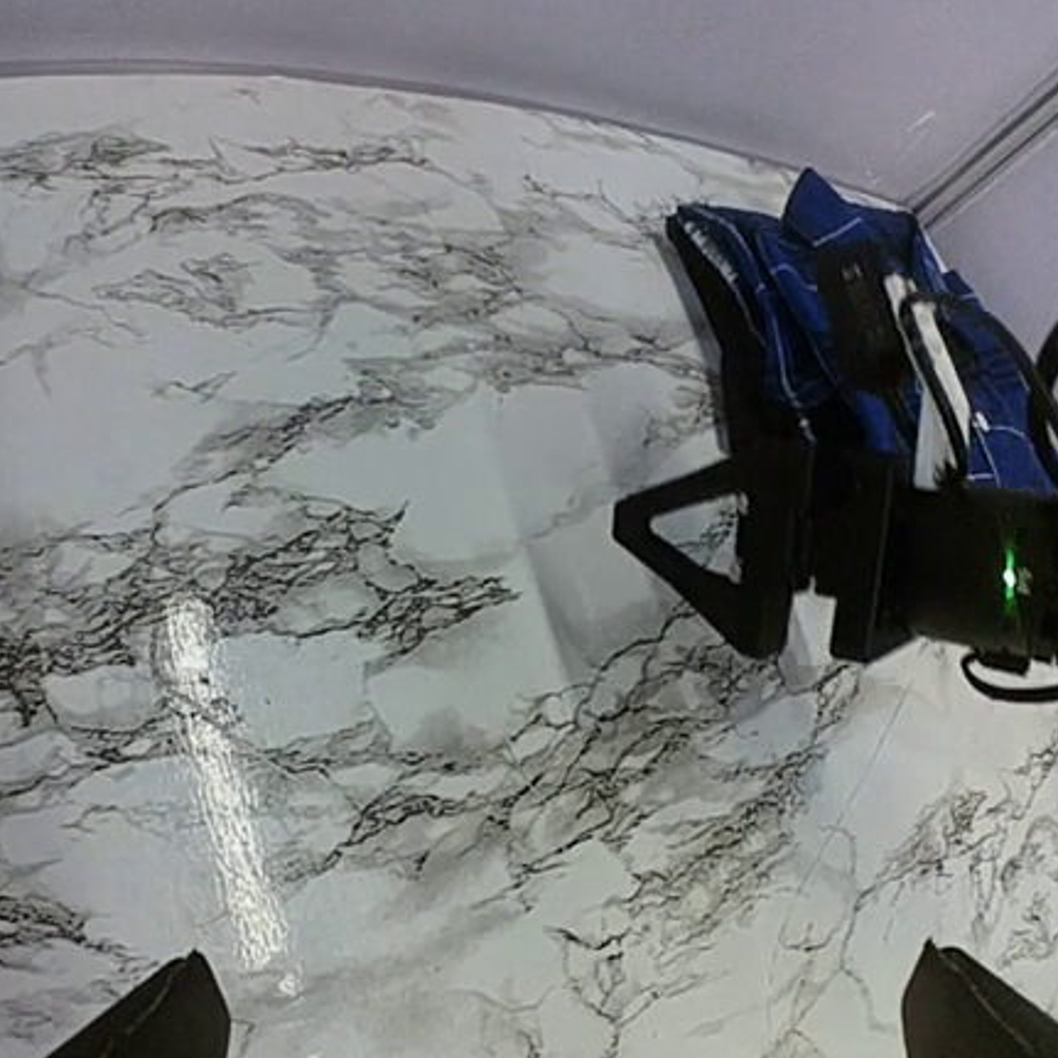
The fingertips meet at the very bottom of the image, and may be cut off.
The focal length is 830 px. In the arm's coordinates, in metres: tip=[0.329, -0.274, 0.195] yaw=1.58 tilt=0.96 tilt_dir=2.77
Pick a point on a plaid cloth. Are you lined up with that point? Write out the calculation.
Plaid cloth: at (764, 258)
Going straight down, the gripper lands at: (299, 961)
Gap right in the image ≈ 0.210 m
Gap up in the image ≈ 0.369 m
Image right, in the arm's axes = (cos(yaw), sin(yaw)) = (cos(1.58), sin(1.58)) = (-0.009, 1.000)
Image up, in the arm's axes = (-sin(yaw), cos(yaw)) = (-1.000, -0.009)
Move = gap right * image right + gap up * image up = 0.210 * (-0.009, 1.000) + 0.369 * (-1.000, -0.009) = (-0.371, 0.207) m
Target = tip + move = (0.329, -0.274) + (-0.371, 0.207) = (-0.042, -0.067) m
Length of the move = sqrt((-0.371)^2 + 0.207^2) = 0.425 m
Lined up (within 0.02 m)? 0.425 >= 0.02, so no
